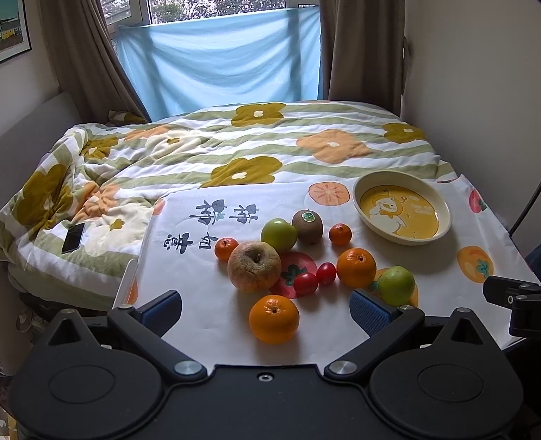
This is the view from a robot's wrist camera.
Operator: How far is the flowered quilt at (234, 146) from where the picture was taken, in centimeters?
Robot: Around 106.2 centimeters.
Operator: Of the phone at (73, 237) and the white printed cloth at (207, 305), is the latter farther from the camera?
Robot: No.
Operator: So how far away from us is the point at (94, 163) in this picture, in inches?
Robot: Around 38.5 inches.
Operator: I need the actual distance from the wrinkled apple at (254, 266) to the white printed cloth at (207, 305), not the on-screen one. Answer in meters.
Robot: Around 0.095 meters.
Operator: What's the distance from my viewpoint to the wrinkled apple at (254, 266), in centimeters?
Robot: Around 32.5 centimeters.
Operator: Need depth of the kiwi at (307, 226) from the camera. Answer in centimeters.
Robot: Around 40.3 centimeters.
